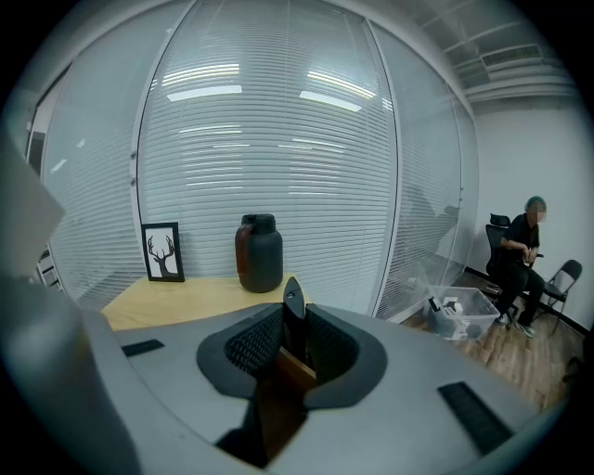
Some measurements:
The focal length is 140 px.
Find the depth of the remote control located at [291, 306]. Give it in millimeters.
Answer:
97 millimeters
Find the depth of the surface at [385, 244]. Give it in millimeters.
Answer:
664 millimeters
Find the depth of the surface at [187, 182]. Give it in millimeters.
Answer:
382 millimeters
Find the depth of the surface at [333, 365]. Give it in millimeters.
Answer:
66 millimeters
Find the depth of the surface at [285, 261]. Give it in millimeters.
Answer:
540 millimeters
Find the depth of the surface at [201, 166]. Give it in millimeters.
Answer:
385 millimeters
